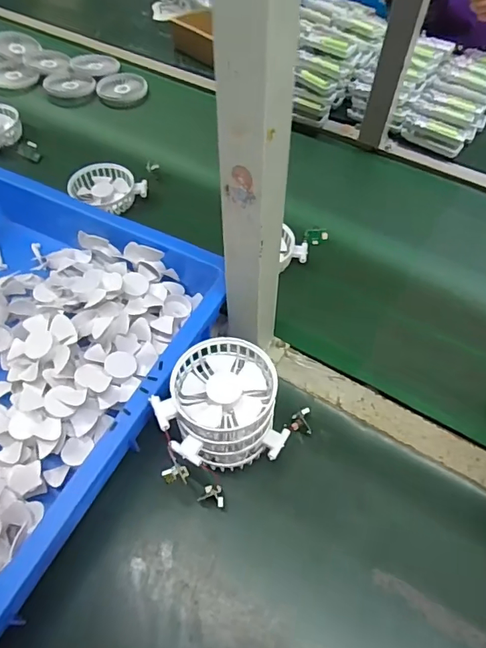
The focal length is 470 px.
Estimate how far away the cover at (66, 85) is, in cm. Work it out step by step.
Edges: (42, 81), (95, 89)
Real span ≈ 9.6 cm
Span in the image = √((95 − 42)² + (89 − 81)²) = 54 px
Distance from the camera = focal length × real span ÷ span in the image = 470 × 9.6 ÷ 54 = 83.6 cm
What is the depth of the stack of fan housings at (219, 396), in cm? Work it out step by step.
Edges: (149, 400), (276, 400)
Real span ≈ 12.0 cm
Span in the image = 276 − 149 = 127 px
Distance from the camera = focal length × real span ÷ span in the image = 470 × 12.0 ÷ 127 = 44.4 cm
